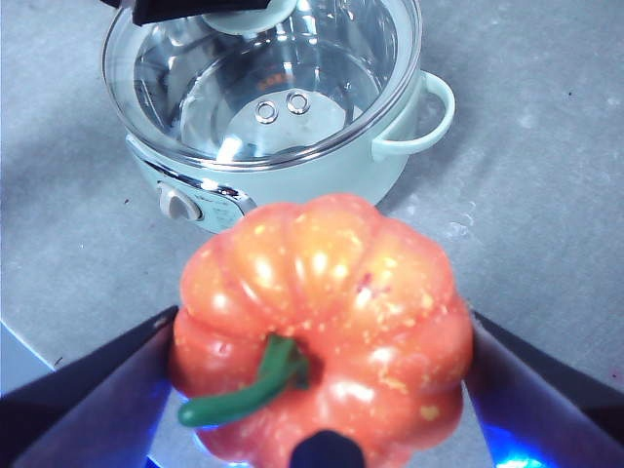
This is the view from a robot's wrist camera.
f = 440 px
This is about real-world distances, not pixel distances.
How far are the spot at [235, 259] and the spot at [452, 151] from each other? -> 38.3 cm
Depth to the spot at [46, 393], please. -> 6.9 cm
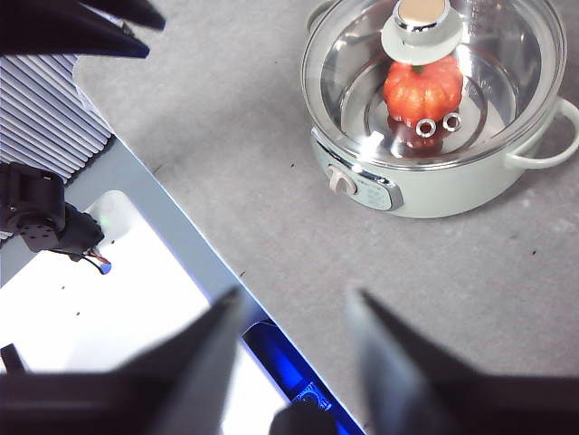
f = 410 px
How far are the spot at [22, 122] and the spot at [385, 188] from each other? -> 151.0 cm
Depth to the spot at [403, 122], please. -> 45.3 cm
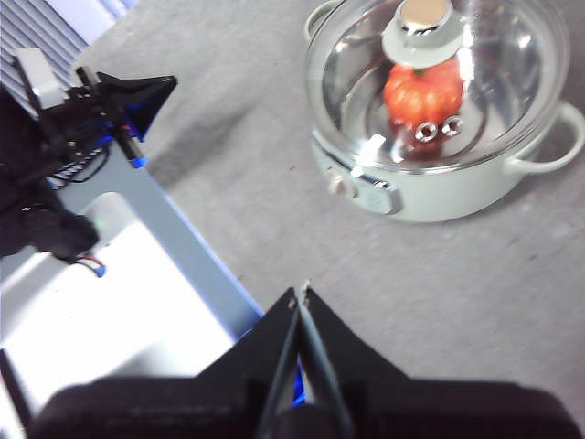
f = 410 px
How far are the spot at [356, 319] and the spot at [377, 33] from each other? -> 32.7 cm
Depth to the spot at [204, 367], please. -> 48.1 cm
